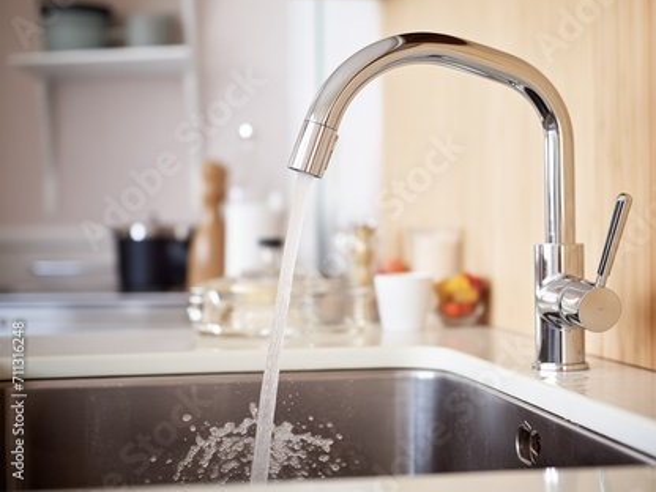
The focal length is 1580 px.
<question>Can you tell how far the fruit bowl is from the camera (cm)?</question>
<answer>251</answer>
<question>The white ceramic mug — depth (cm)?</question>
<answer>245</answer>
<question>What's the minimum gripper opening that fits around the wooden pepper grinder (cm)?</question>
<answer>6</answer>
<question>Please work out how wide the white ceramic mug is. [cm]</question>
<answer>9</answer>
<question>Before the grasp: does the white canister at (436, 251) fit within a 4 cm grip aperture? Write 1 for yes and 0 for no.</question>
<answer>0</answer>
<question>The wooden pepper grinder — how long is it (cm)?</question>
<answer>27</answer>
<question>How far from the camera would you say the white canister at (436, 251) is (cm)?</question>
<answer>269</answer>
